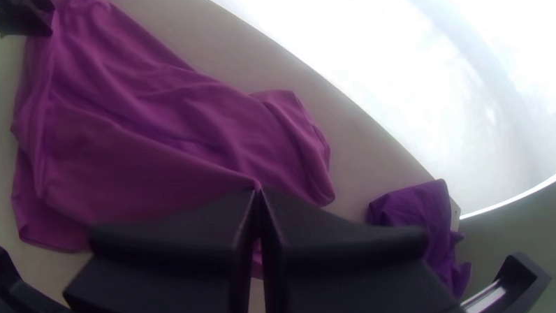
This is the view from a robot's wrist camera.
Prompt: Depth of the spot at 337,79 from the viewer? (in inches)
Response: Roughly 15.0 inches from the viewpoint.

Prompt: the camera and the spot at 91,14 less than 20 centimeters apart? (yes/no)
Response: no

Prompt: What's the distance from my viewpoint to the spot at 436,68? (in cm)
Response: 40.4 centimeters from the camera.

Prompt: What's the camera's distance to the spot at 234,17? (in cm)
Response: Around 35.0 centimeters.

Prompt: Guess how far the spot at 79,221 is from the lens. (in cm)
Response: It's roughly 16.0 centimeters from the lens.

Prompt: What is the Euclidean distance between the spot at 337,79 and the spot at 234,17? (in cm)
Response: Roughly 20.4 centimeters.

